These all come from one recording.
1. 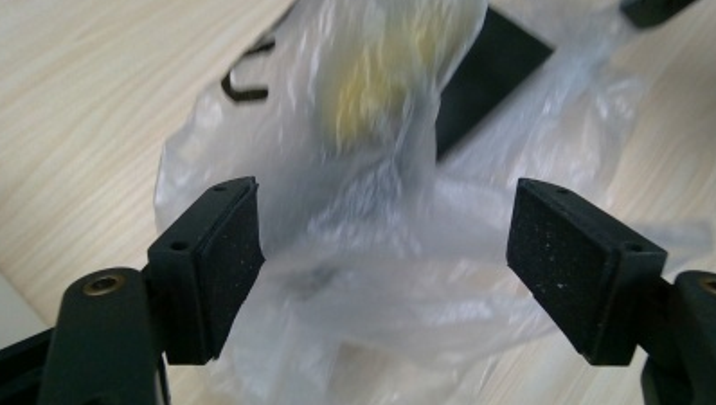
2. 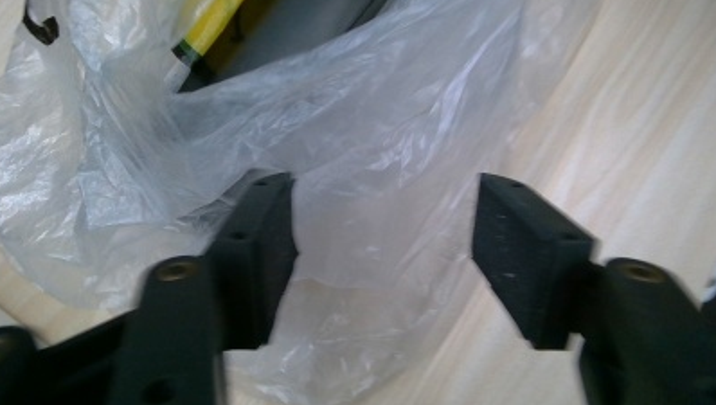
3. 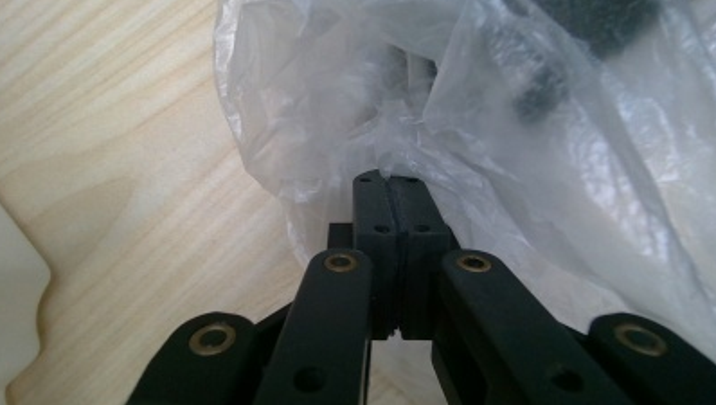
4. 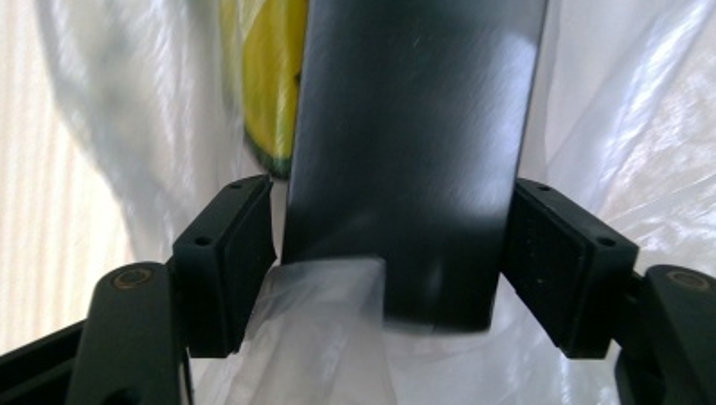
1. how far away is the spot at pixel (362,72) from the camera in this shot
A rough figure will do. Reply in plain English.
The estimated depth of the spot at pixel (362,72) from the camera is 83 mm.
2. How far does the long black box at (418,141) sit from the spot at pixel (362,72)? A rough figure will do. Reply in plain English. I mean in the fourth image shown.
Between the spot at pixel (362,72) and the long black box at (418,141), the distance is 19 mm.
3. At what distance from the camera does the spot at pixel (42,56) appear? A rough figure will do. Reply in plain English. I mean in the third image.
Along the camera's viewing axis, the spot at pixel (42,56) is 129 mm out.
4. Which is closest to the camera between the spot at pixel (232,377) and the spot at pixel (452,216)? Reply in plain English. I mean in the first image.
Of the spot at pixel (452,216) and the spot at pixel (232,377), the one nearer the lens is the spot at pixel (232,377).
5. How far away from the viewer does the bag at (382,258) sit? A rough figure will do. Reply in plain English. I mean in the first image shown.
Looking through the camera, the bag at (382,258) is about 219 mm away.
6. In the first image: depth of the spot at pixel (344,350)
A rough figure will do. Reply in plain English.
The spot at pixel (344,350) sits 203 mm from the camera.
